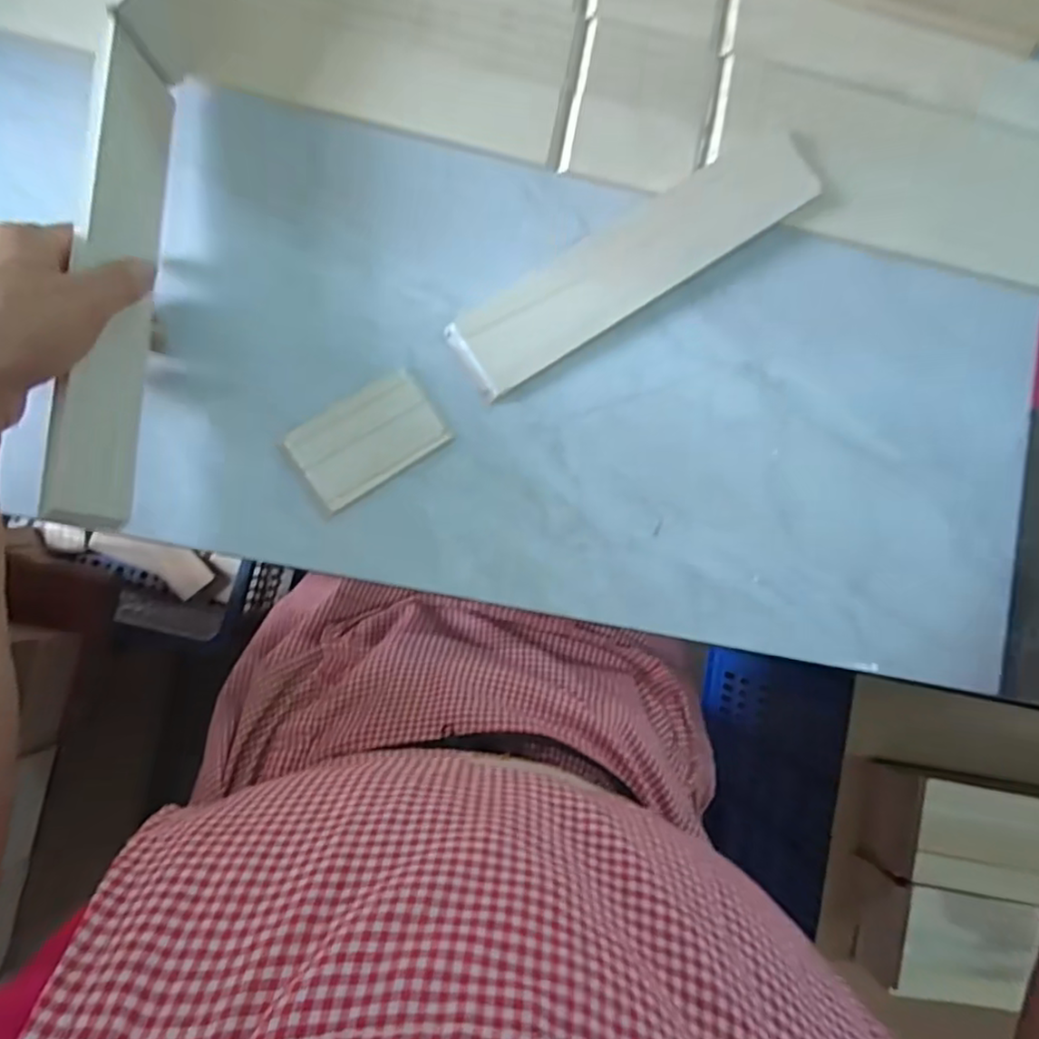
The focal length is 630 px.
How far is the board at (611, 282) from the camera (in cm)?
42.2
